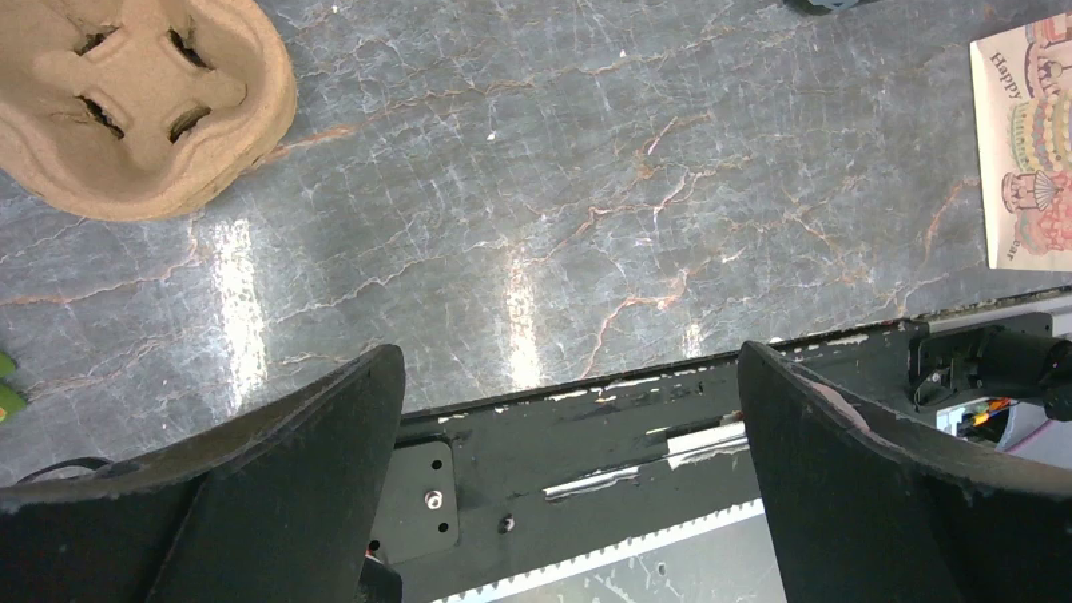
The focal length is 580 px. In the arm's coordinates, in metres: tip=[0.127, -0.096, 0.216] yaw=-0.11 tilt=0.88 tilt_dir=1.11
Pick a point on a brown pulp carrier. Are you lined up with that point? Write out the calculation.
Brown pulp carrier: at (134, 95)
Spot straight below the gripper: (434, 293)
Gap right in the picture: about -0.133 m
Gap up in the picture: about 0.094 m
Picture right, in the arm's axes = (cos(yaw), sin(yaw)) = (cos(-0.11), sin(-0.11)) = (0.994, -0.110)
Picture up, in the arm's axes = (-sin(yaw), cos(yaw)) = (0.110, 0.994)
Move = gap right * picture right + gap up * picture up = -0.133 * (0.994, -0.110) + 0.094 * (0.110, 0.994) = (-0.122, 0.108) m
Target = tip + move = (0.127, -0.096) + (-0.122, 0.108) = (0.005, 0.012) m
Distance to move = sqrt((-0.122)^2 + 0.108^2) = 0.163 m
Lined up (within 0.02 m)? 0.163 >= 0.02, so no
